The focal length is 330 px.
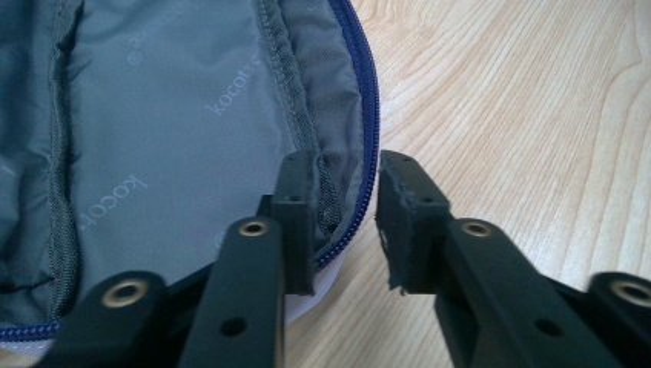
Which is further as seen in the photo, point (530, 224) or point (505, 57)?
point (505, 57)

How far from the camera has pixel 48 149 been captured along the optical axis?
5.16 inches

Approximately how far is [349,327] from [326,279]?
0.062 ft

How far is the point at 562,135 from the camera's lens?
169mm

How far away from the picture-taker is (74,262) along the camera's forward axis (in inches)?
4.54

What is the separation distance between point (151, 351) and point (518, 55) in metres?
0.219

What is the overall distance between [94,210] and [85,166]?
0.066 ft

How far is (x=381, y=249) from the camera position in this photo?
5.31 inches

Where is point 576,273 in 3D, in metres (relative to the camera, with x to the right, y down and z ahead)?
(0.106, 0.038, 0.140)

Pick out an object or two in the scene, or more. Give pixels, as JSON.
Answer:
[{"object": "blue zipper", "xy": [366, 115]}]

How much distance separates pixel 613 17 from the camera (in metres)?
0.213

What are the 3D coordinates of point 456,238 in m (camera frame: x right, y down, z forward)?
(0.028, 0.012, 0.072)

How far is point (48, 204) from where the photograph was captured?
0.400 feet

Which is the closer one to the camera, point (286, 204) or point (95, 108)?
point (286, 204)

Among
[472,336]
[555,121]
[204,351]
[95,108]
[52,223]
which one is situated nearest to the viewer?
[204,351]

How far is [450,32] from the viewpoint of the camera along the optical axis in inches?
7.52

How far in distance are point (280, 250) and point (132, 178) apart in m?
0.091

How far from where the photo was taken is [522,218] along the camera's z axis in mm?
148
